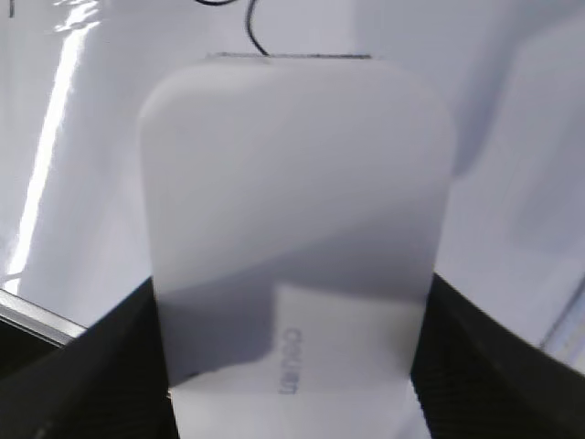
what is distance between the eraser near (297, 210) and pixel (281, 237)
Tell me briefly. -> Straight-line distance, the eraser near (297, 210) to pixel (281, 237): 0.7 centimetres.
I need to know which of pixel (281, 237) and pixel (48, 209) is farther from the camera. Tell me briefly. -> From the camera's viewpoint, the farther of pixel (281, 237) and pixel (48, 209) is pixel (48, 209).
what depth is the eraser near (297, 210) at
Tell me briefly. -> The eraser near (297, 210) lies at roughly 9.1 centimetres from the camera.
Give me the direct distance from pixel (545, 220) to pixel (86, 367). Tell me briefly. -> The actual distance between pixel (545, 220) and pixel (86, 367) is close to 22.5 centimetres.
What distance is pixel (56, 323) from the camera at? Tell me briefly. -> In this image, the depth of pixel (56, 323) is roughly 27.4 centimetres.
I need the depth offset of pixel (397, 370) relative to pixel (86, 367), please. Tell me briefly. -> Along the optical axis, pixel (397, 370) is offset behind pixel (86, 367) by 3.2 centimetres.
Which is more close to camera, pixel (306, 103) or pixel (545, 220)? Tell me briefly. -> In the comparison between pixel (306, 103) and pixel (545, 220), the closer to the camera is pixel (306, 103).
